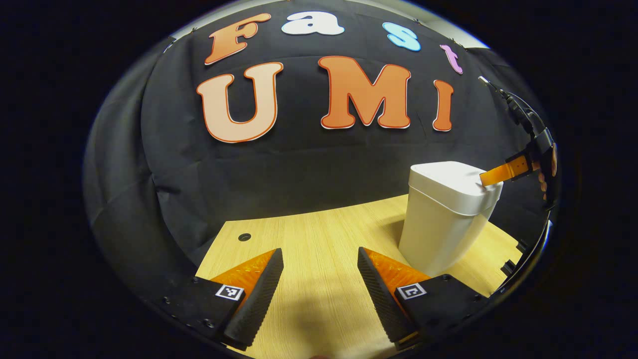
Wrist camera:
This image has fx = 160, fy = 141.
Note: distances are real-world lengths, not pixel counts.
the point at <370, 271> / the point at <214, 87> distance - 32.3 cm
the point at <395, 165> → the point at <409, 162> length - 3.9 cm
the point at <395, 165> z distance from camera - 29.6 cm
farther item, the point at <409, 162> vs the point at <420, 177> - the point at <409, 162>
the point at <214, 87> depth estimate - 16.6 cm
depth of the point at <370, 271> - 9.3 cm
